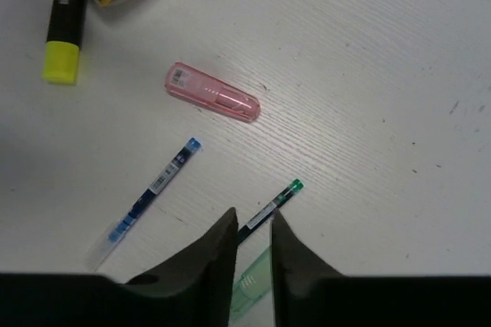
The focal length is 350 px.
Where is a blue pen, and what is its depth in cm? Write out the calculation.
Location: (102, 248)
Opposite edges: (87, 266), (195, 140)
Span in the image = √((195 - 87)² + (266 - 140)²) = 166 px
True span ≈ 14.4 cm
Distance from the camera = focal length · true span / span in the image = 350 · 14.4 / 166 = 30.4 cm
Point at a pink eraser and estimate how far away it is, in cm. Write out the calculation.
Location: (188, 83)
Opposite edges: (167, 74), (258, 114)
Span in the image = √((258 - 167)² + (114 - 74)²) = 99 px
True span ≈ 8.6 cm
Distance from the camera = focal length · true span / span in the image = 350 · 8.6 / 99 = 30.4 cm
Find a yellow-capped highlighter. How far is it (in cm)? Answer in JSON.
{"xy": [69, 3], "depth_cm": 30.7}
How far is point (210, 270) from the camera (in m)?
0.08
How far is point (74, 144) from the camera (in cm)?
30.8
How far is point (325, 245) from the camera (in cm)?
30.2
